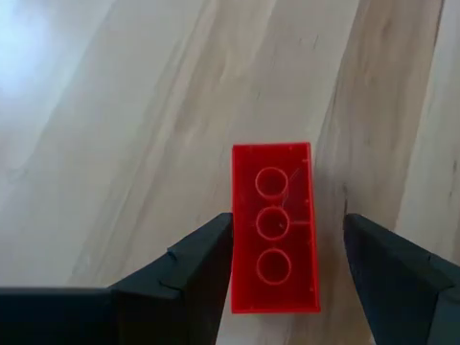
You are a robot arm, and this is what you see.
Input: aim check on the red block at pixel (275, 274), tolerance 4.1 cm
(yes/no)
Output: yes
